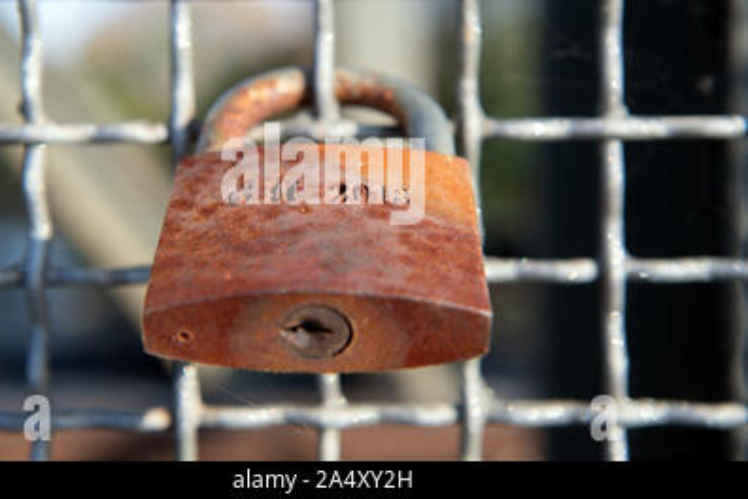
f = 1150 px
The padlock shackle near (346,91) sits 16.7 cm from the camera.
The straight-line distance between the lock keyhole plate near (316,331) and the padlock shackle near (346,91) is 4.5 cm.
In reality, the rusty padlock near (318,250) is 3.8 cm wide.
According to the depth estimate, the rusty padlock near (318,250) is 13.2 cm from the camera.
